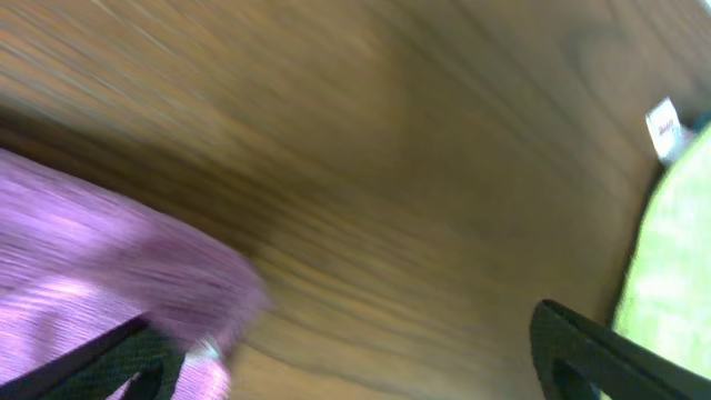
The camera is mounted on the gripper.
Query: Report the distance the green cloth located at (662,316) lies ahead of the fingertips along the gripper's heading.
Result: The along-axis distance from the fingertips to the green cloth located at (662,316) works out to 0.117 meters.
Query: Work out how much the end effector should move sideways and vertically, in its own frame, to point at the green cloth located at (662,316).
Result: The sideways and vertical offset from the gripper's axis to the green cloth located at (662,316) is 0.210 meters to the right and 0.102 meters down.
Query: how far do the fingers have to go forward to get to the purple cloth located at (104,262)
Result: Measured along the approach axis, the fingertips are short of the purple cloth located at (104,262) by 0.033 meters.
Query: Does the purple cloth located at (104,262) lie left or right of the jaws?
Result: The lateral correction needed for the purple cloth located at (104,262) is to the left.
